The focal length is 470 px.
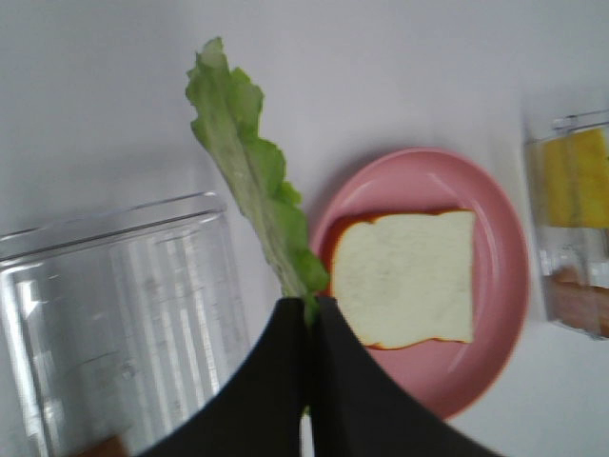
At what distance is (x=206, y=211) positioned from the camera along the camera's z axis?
1.054ft

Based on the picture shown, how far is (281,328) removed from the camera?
0.324ft

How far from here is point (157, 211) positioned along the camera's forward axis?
30.8cm

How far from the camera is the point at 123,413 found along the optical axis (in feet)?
0.97

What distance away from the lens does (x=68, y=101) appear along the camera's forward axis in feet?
0.95

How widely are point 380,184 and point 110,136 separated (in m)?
0.20

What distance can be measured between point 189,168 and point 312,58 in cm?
12.8

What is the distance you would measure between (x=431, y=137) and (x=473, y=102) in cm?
5.8

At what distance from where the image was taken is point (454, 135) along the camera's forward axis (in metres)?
0.41

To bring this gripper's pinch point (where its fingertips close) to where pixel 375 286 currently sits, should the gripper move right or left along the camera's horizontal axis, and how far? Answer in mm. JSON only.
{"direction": "right", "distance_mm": 53}

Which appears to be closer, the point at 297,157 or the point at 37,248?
the point at 37,248

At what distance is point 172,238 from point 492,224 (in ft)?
0.87

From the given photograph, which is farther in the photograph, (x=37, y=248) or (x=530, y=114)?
(x=530, y=114)

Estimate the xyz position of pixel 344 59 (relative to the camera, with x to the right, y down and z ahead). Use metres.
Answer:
(0.033, -0.117, 0.371)

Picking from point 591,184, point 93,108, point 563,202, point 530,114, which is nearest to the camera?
point 93,108

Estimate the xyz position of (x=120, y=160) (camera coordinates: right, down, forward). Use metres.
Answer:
(-0.116, -0.030, 0.301)

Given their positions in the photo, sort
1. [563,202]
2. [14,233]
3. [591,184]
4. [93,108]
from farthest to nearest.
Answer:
[563,202] → [591,184] → [93,108] → [14,233]

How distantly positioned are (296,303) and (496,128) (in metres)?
0.38

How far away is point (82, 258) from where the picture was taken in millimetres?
289

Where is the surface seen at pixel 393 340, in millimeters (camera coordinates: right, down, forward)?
(67, 99, 351)

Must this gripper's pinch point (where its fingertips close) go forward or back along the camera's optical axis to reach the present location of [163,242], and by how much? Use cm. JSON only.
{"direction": "forward", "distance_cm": 18.8}

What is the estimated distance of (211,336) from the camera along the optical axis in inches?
12.56

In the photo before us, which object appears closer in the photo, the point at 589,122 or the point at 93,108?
the point at 93,108

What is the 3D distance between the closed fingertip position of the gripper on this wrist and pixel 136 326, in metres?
0.21

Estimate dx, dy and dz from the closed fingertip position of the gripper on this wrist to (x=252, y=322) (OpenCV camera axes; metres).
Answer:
(-0.035, 0.049, 0.212)

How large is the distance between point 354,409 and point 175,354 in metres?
0.26

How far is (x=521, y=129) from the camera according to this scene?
0.45 m
